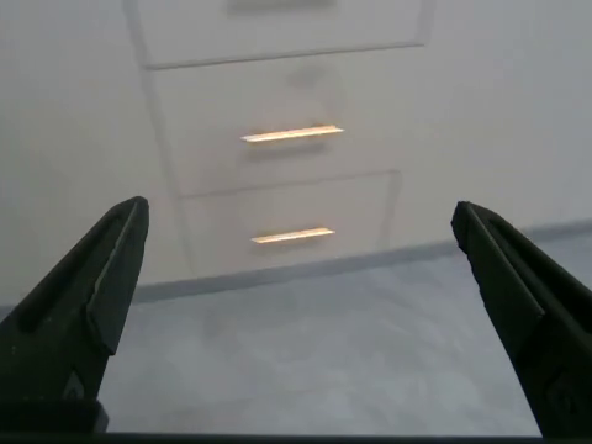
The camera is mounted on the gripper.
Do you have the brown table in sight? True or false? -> false
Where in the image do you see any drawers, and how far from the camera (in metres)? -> column 290, row 191, 0.709 m
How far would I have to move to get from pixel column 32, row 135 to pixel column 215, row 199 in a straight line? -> approx. 0.284 m
